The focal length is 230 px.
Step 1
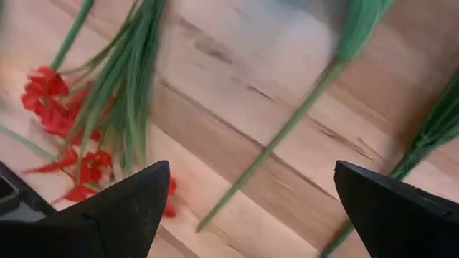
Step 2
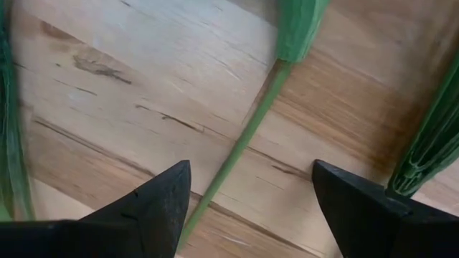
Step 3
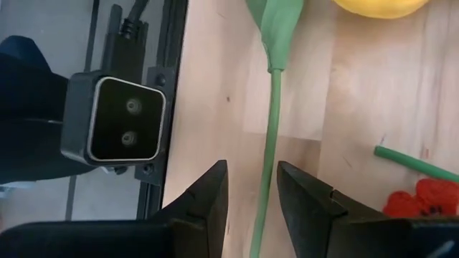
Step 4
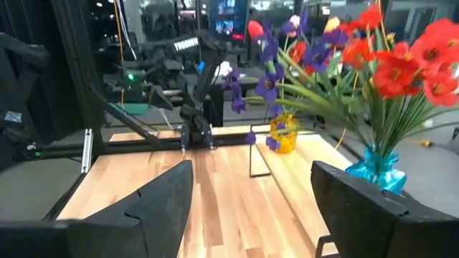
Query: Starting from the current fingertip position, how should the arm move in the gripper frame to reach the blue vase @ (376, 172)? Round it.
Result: right by 8 inches, down by 5 inches and forward by 8 inches
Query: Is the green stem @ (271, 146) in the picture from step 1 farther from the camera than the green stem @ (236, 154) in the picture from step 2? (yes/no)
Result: yes
